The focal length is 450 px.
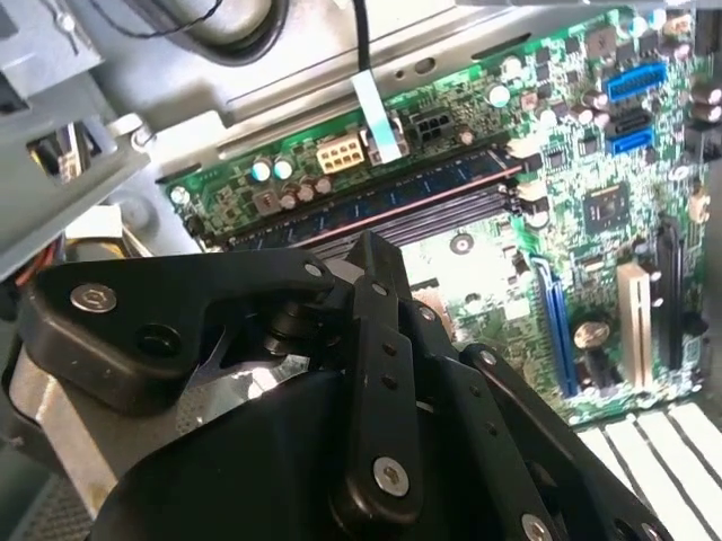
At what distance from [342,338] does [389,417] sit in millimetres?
33

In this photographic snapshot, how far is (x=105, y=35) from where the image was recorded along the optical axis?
0.609ft

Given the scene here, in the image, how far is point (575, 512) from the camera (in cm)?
8.2

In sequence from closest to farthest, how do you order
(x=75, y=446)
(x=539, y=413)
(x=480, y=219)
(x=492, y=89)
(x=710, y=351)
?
(x=75, y=446)
(x=539, y=413)
(x=492, y=89)
(x=480, y=219)
(x=710, y=351)

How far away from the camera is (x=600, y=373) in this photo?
0.265 metres

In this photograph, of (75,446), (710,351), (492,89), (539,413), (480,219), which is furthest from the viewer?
(710,351)

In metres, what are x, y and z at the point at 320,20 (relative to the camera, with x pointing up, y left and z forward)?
(0.105, 0.017, 0.187)

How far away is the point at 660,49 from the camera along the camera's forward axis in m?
0.180

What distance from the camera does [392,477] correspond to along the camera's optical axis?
2.47 inches

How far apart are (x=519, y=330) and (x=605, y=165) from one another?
0.100 metres

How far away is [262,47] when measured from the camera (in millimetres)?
184

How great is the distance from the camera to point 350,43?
0.192m

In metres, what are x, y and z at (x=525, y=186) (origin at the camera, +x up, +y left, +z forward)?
(0.036, -0.072, 0.194)

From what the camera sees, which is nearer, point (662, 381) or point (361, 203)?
point (361, 203)

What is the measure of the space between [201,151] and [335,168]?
0.218 ft

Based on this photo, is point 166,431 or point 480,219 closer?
point 166,431

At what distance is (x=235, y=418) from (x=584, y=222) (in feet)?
0.676

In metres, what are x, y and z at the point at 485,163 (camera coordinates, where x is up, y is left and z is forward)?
(0.044, -0.052, 0.183)

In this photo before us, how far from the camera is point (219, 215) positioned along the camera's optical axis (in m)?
0.215

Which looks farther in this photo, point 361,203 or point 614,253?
point 614,253

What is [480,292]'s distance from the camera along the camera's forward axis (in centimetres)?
24.2

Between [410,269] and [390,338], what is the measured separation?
0.140 meters

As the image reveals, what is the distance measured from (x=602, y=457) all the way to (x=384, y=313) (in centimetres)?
25.0
